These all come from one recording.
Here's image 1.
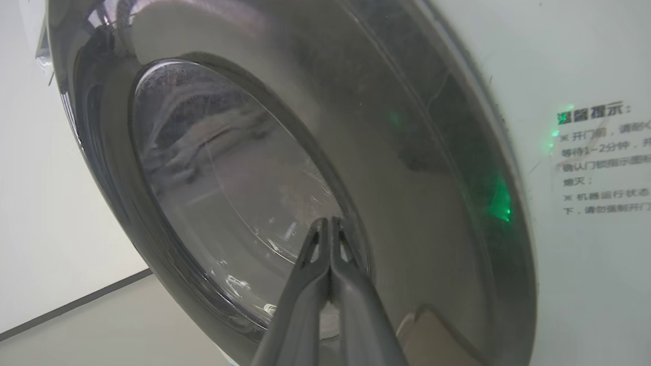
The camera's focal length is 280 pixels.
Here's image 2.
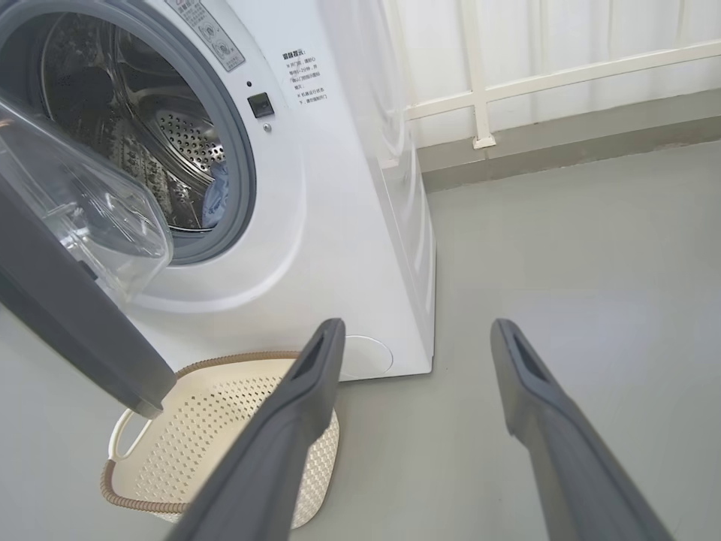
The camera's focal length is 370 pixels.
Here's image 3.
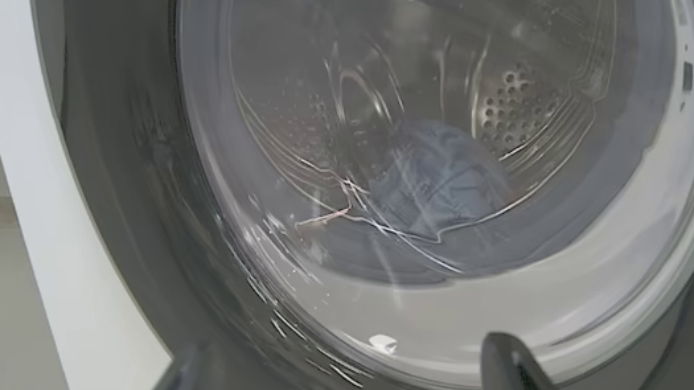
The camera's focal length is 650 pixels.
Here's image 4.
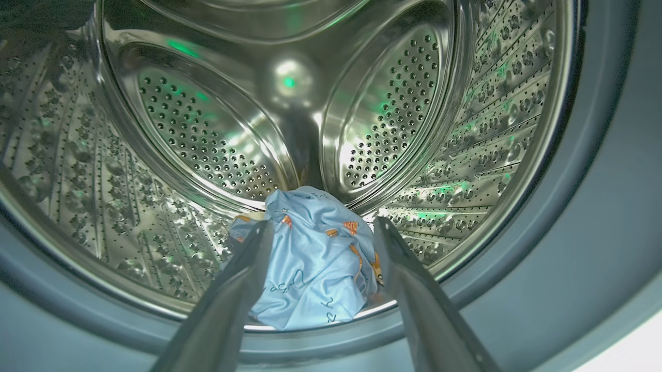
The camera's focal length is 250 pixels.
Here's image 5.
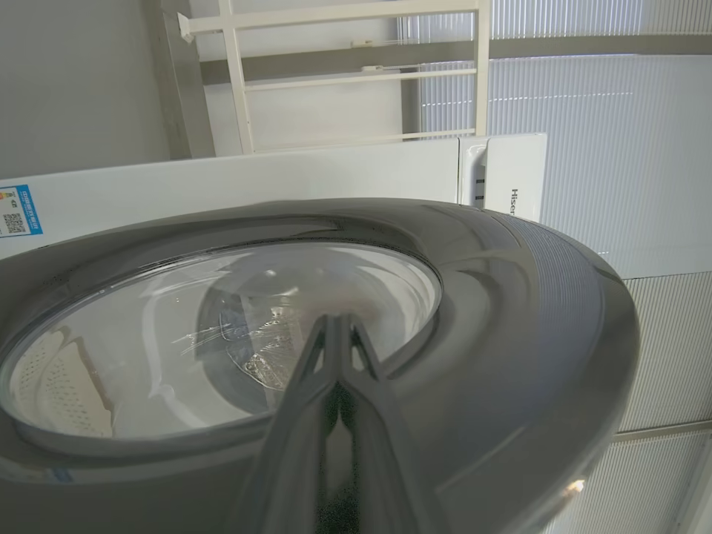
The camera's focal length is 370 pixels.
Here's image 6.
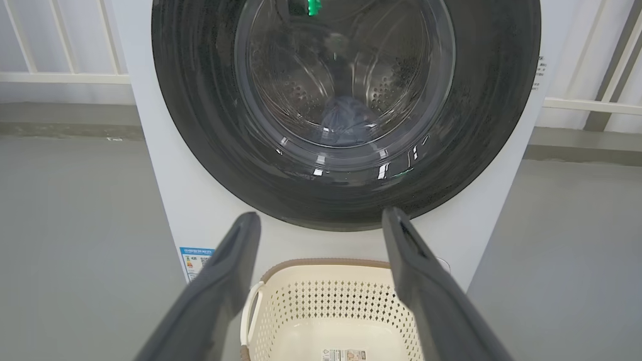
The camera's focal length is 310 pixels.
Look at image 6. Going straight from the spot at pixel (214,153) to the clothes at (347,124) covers 8.0 inches.
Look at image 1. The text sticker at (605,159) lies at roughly 3.5 inches from the camera.
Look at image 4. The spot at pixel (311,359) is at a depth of 7.4 inches.
